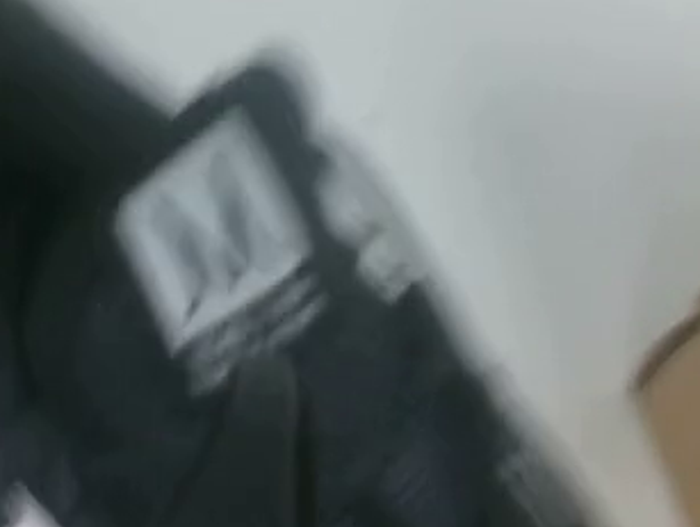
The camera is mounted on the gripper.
The surface at (662, 85) appears at a camera distance of 571 mm.
The photo places the surface at (671, 375) at a depth of 472 mm.
Judging by eye, the surface at (607, 138) is 557 mm from the camera.
The actual distance between the surface at (662, 85) and the surface at (671, 375) is close to 149 mm.
The depth of the surface at (552, 352) is 513 mm.
The camera is separated from the surface at (539, 108) by 561 mm.
